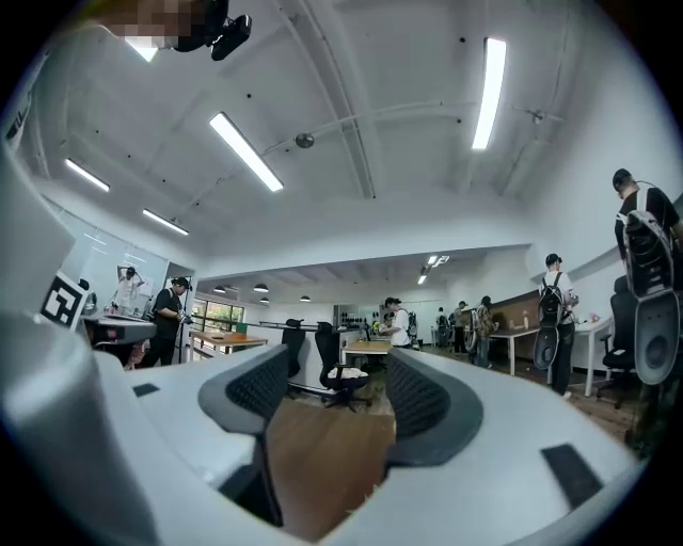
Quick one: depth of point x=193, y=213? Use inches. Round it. The depth is 134 inches.
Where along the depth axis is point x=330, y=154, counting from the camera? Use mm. 2254 millimeters.
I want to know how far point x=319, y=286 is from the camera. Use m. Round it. It's 6.01 meters away.
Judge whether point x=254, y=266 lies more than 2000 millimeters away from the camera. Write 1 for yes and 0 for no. 1
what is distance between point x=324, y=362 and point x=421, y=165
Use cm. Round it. Straight line: 327 centimeters.
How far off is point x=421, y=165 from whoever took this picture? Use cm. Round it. Estimated at 221 centimeters.
